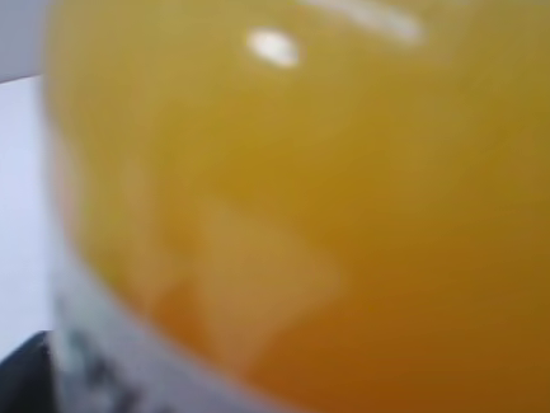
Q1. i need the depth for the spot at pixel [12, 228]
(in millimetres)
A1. Approximately 220 millimetres

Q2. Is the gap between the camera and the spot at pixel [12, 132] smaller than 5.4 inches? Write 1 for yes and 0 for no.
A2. 0

